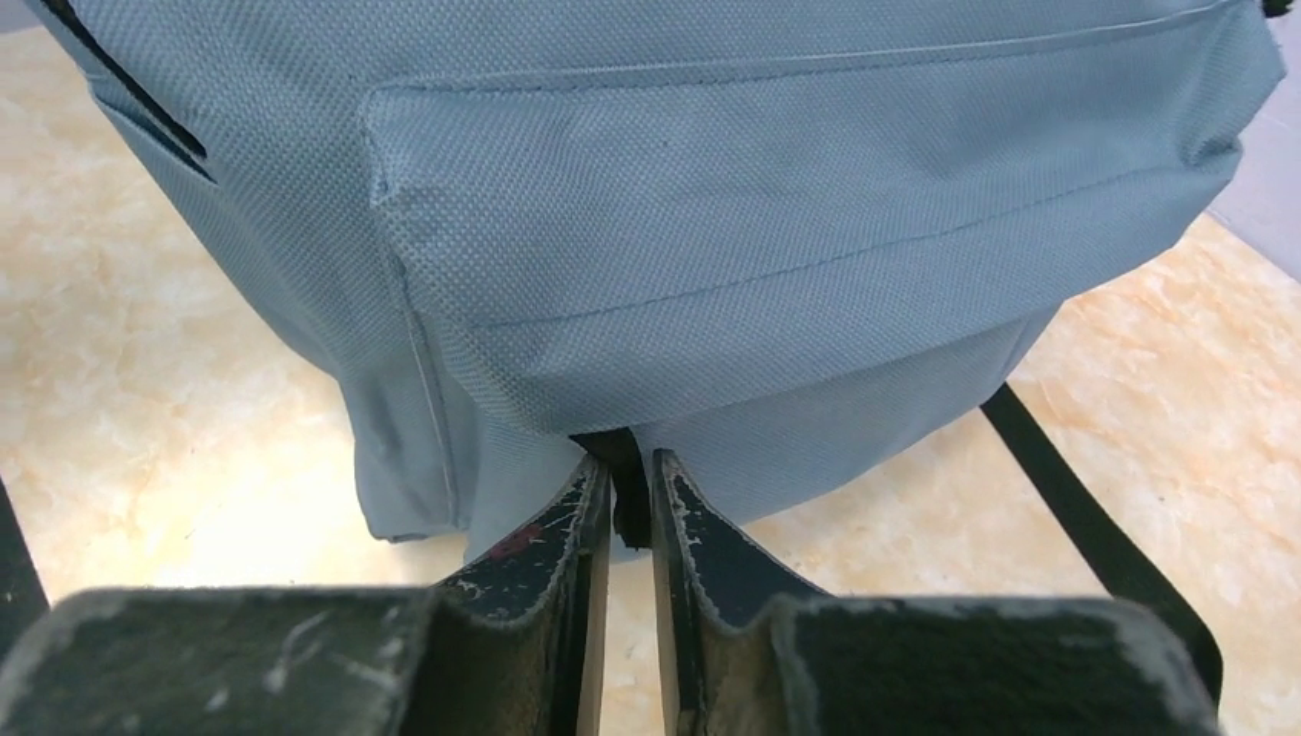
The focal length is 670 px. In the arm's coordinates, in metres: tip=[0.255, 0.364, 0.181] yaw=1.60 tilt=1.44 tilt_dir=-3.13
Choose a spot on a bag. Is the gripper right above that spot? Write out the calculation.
Bag: pixel (691, 230)
Where the gripper would land: (633, 463)
Error right in the picture ≈ 0.005 m
Error up in the picture ≈ 0.025 m
Picture right, in the arm's axes = (cos(yaw), sin(yaw)) = (cos(1.60), sin(1.60)) = (-0.029, 1.000)
Picture up, in the arm's axes = (-sin(yaw), cos(yaw)) = (-1.000, -0.029)
Move = error right × picture right + error up × picture up = 0.005 × (-0.029, 1.000) + 0.025 × (-1.000, -0.029) = (-0.025, 0.004) m
Target = tip + move = (0.255, 0.364) + (-0.025, 0.004) = (0.230, 0.368) m
Length of the move = √((-0.025)² + 0.004²) = 0.025 m
Lined up (within 0.02 m)? 0.025 ≥ 0.02, so no
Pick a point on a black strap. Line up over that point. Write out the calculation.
Black strap: pixel (1093, 529)
Where the gripper would land: (633, 463)
Error right in the picture ≈ 0.264 m
Error up in the picture ≈ 0.051 m (measured in the arm's xy plane; from this camera angle, the point appears below the landing spot)
Picture right, in the arm's axes = (cos(yaw), sin(yaw)) = (cos(1.60), sin(1.60)) = (-0.029, 1.000)
Picture up, in the arm's axes = (-sin(yaw), cos(yaw)) = (-1.000, -0.029)
Move = error right × picture right + error up × picture up = 0.264 × (-0.029, 1.000) + 0.051 × (-1.000, -0.029) = (-0.059, 0.263) m
Target = tip + move = (0.255, 0.364) + (-0.059, 0.263) = (0.196, 0.627) m
Length of the move = √((-0.059)² + 0.263²) = 0.270 m
Already lined up (within 0.02 m)? 0.270 ≥ 0.02, so no
